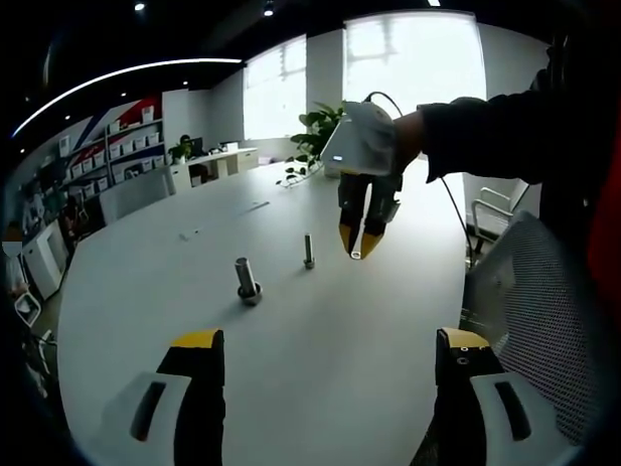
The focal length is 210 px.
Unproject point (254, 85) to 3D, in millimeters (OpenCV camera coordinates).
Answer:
(-1184, -2987, 3450)

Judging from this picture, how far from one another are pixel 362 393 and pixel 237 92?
5164mm

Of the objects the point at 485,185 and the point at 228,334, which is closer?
the point at 228,334

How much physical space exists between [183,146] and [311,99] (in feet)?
6.70

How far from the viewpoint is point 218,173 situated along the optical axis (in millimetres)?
3210

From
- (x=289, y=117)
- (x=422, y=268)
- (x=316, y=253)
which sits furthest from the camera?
(x=289, y=117)

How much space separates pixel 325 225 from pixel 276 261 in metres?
0.17

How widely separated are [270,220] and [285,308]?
1.012ft

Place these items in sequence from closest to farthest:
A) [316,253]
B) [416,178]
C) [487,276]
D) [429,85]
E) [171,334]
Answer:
[171,334] < [487,276] < [316,253] < [416,178] < [429,85]

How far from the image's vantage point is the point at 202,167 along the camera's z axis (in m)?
3.29

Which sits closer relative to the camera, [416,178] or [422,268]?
[422,268]

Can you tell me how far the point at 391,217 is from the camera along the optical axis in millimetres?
256

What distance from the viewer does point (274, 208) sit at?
63.1cm

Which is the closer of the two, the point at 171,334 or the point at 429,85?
the point at 171,334

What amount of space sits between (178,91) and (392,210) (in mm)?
5951

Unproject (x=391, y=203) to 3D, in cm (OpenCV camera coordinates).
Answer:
(9.8, -3.6, 24.7)

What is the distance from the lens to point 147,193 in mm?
844

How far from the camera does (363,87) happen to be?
2.28 metres

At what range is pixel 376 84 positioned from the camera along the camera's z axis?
216.6 cm

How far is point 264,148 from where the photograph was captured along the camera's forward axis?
3858 millimetres

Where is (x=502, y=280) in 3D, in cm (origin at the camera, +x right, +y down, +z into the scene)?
(28.4, 6.8, 21.4)

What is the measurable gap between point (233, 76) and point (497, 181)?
17.509 feet

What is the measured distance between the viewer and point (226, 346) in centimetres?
22.3
